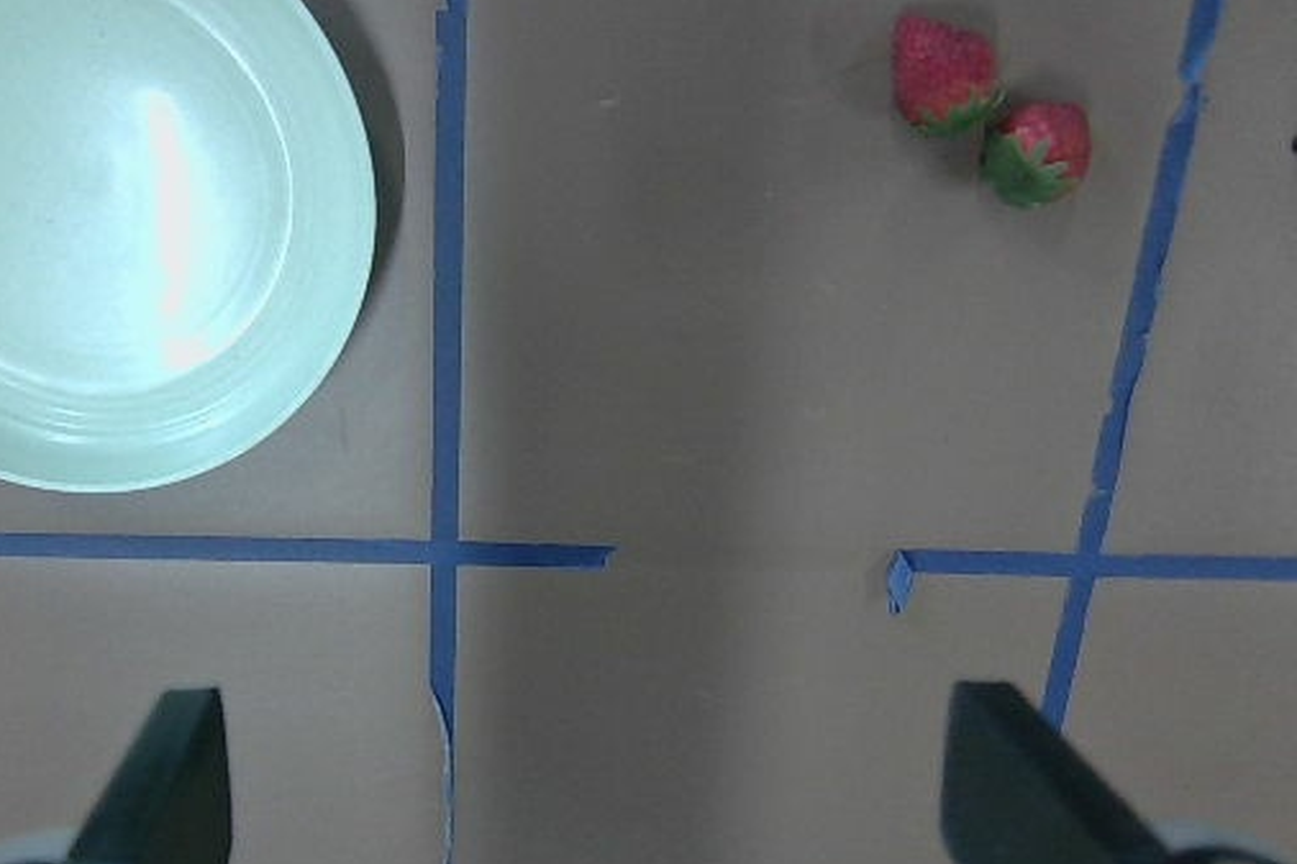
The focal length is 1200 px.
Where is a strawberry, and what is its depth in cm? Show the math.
Location: (947, 80)
Opposite edges: (947, 24), (947, 134)
Span in pixels = 134 - 24 = 110 px
Actual span ≈ 3.3 cm
Depth = focal length * actual span / span in pixels = 1200 * 3.3 / 110 = 36.0 cm
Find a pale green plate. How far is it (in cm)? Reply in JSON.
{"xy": [57, 173], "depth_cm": 39.3}
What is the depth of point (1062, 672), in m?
0.462
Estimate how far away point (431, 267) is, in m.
0.408
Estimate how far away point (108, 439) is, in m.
0.415
